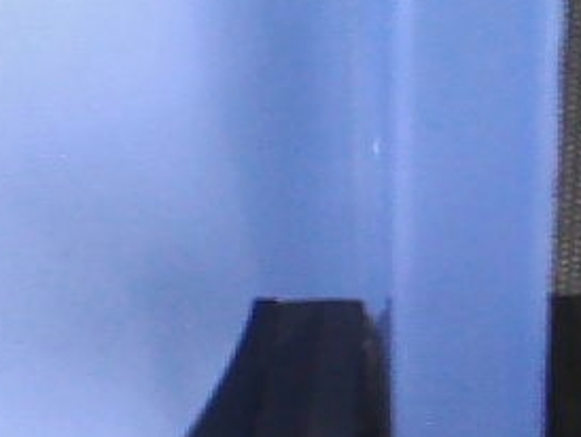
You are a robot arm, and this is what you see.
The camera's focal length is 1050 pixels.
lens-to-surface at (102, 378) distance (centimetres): 15.9
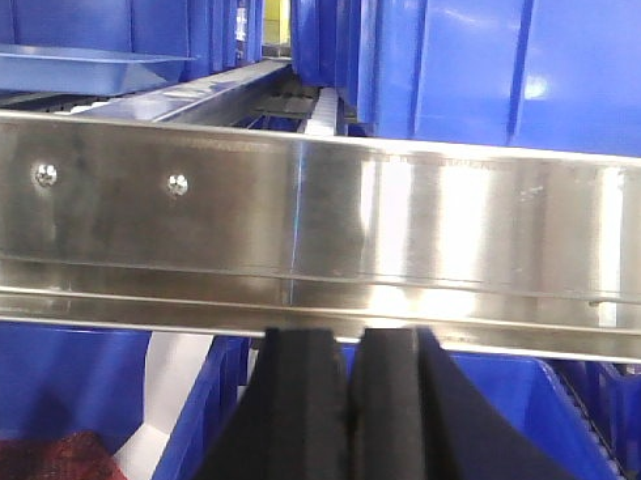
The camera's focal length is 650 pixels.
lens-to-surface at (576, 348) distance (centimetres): 31.7
